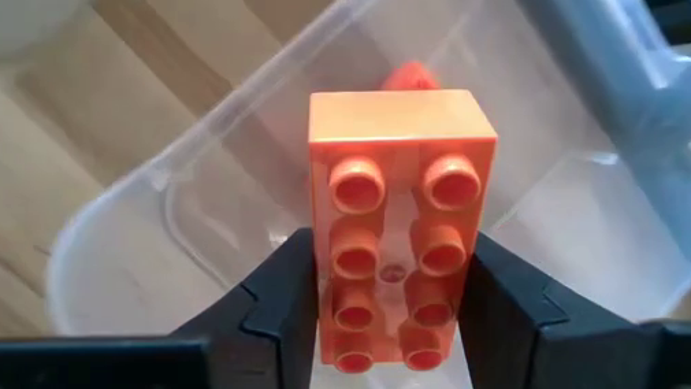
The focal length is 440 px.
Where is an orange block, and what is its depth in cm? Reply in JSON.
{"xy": [402, 141], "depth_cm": 7.4}
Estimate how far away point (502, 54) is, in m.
0.200
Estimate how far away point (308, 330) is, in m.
0.087
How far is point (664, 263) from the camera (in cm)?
24.2
